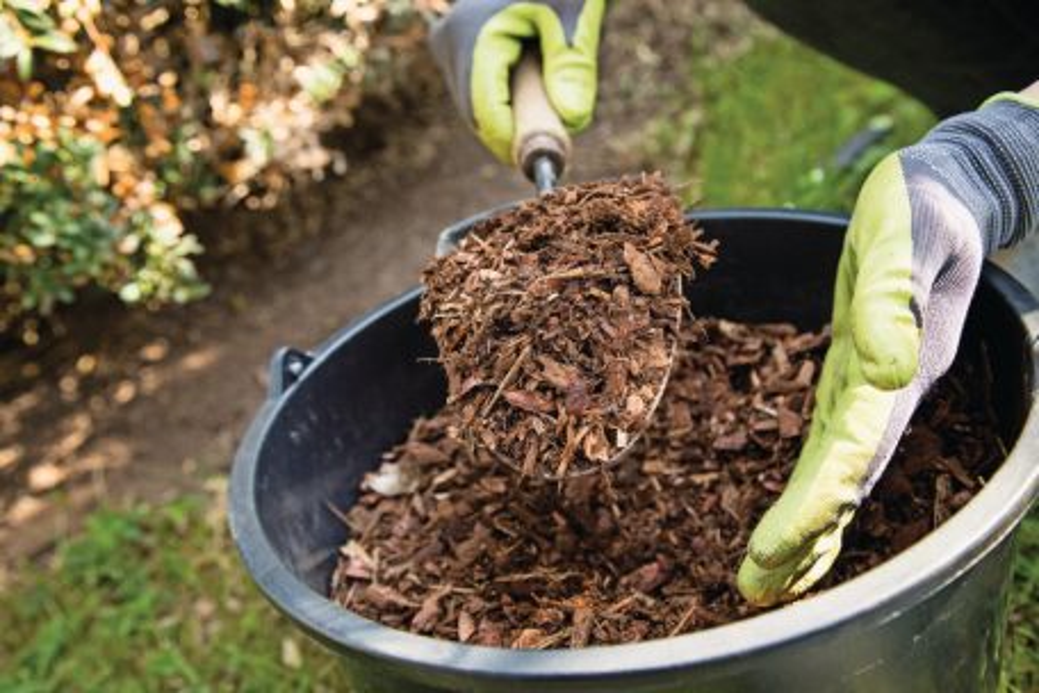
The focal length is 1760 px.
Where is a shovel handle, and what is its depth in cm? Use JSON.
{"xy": [536, 121], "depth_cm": 96.4}
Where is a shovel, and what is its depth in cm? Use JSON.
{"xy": [543, 174], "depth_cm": 93.8}
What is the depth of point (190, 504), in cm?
119.8
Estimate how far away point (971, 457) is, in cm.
86.2
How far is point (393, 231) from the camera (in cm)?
141.2
